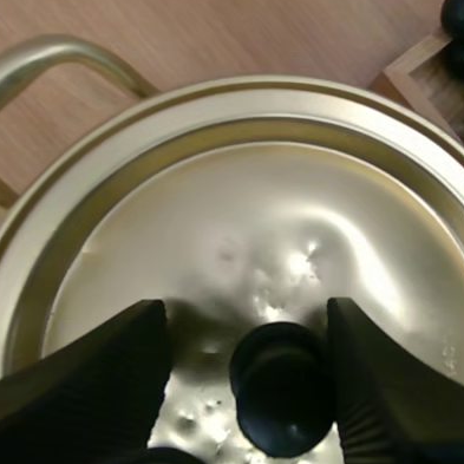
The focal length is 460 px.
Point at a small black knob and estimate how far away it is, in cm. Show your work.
Location: (281, 390)
Endpoints: (270, 322), (294, 457)
Apparent span = sqrt((294 - 270)^2 + (457 - 322)^2) = 137 px
True span ≈ 3.3 cm
Distance = focal length * true span / apparent span = 460 * 3.3 / 137 = 11.1 cm
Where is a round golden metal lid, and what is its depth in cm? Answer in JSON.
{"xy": [268, 213], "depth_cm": 13.2}
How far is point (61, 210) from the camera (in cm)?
12.1
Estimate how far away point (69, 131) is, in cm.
19.9
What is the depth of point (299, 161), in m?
0.136
